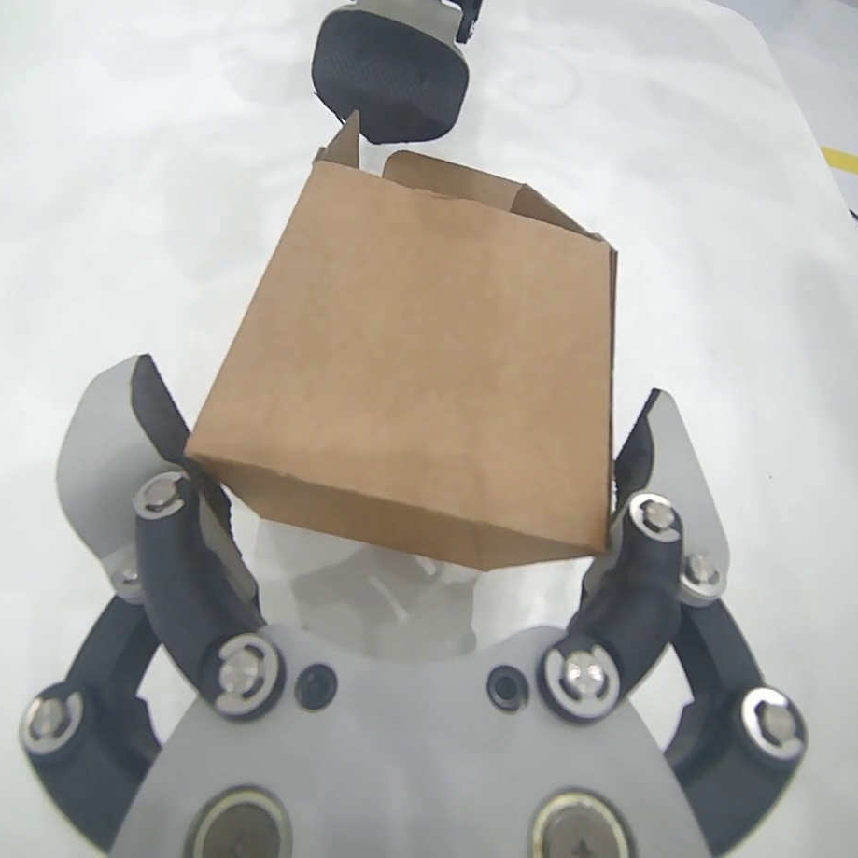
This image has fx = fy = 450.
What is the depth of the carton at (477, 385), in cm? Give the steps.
True size ≈ 8.2 cm
Endpoints: (254, 295), (612, 440)
Size in the image = √((612 − 254)² + (440 − 295)²) = 386 px
Depth = focal length × true size / size in the image = 450 × 8.2 / 386 = 9.6 cm
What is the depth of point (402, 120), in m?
0.18
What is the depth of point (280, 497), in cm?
9.9
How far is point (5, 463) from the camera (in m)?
0.14
